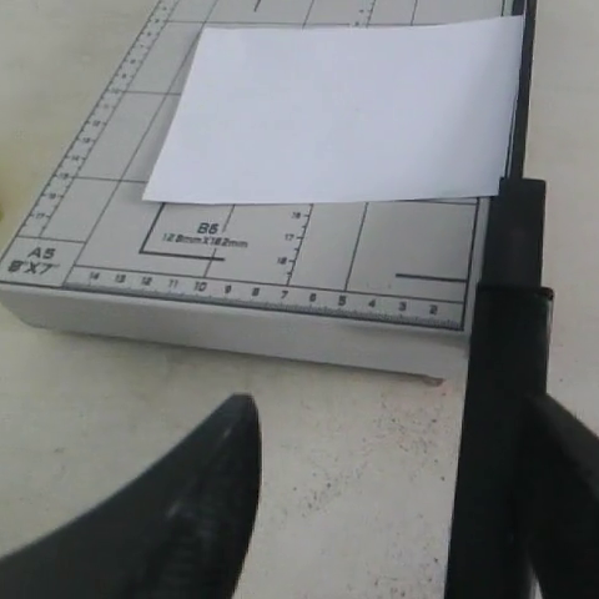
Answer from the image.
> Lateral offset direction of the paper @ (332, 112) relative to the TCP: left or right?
Left
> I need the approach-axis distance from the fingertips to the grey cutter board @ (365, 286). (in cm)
8.4 cm
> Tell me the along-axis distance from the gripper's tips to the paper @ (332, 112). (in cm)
15.4 cm
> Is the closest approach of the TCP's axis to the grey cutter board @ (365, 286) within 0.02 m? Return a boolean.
True
